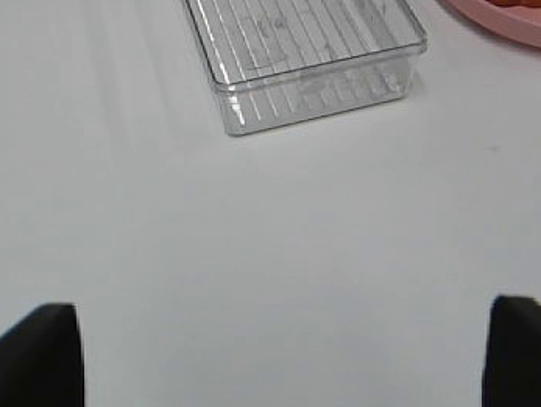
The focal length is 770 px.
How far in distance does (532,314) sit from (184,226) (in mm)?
333

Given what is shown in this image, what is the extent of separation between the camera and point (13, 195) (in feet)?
1.468

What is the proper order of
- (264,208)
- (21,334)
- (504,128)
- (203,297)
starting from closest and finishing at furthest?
(21,334) → (203,297) → (264,208) → (504,128)

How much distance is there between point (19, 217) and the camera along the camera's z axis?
43.8 centimetres

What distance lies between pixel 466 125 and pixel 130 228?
8.41 inches

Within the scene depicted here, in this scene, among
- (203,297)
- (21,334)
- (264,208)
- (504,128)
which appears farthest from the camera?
(504,128)

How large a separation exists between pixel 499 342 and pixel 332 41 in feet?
1.406

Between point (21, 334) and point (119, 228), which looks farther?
point (119, 228)

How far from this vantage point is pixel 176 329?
1.294 ft

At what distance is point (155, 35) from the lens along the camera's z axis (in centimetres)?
52.8

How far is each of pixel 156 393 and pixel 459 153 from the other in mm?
223

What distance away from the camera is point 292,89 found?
453 millimetres

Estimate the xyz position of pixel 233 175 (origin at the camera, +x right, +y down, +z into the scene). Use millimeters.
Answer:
(-22, -17, 454)

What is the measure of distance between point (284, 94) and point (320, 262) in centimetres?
10.6

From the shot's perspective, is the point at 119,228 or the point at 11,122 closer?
the point at 119,228

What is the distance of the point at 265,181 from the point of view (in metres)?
0.451

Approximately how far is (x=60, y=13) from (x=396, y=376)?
346 mm

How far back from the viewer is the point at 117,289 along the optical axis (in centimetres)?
40.9

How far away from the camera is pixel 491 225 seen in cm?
42.9

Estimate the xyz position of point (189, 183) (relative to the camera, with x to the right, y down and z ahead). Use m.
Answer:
(-0.047, -0.012, 0.451)

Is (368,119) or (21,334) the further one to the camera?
(368,119)

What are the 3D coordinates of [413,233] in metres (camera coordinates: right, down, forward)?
(0.079, 0.016, 0.427)

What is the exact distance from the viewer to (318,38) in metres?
0.525
